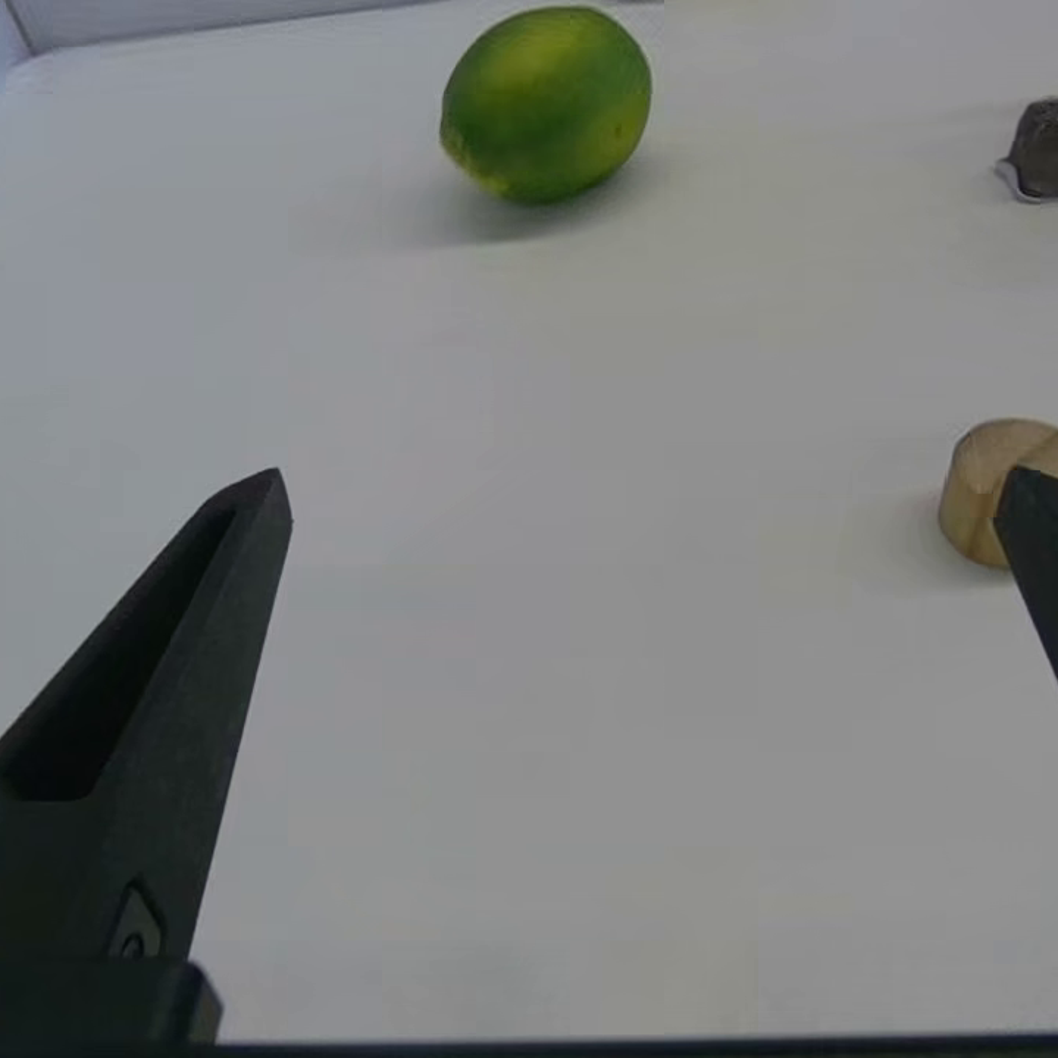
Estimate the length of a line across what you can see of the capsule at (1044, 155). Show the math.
True size ~ 3.6 cm
Opposite edges: (1036, 100), (1052, 203)
Size in the image = sqrt((1052 - 1036)**2 + (203 - 100)**2) = 104 px
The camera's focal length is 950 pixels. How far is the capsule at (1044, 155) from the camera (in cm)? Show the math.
Distance from the camera = focal length * true size / size in the image = 950 * 3.6 / 104 = 32.9 cm
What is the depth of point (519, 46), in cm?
32.8
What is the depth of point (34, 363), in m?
0.332
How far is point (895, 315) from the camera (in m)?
0.299
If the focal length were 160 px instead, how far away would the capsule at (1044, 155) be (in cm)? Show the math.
Distance from the camera = focal length * true size / size in the image = 160 * 3.6 / 104 = 5.5 cm
